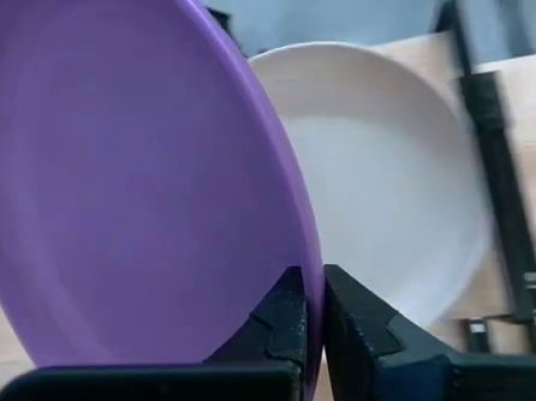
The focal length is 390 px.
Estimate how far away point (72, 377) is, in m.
0.03
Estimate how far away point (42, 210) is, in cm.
17.4
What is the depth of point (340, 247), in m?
0.26
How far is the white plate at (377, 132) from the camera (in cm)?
24.3
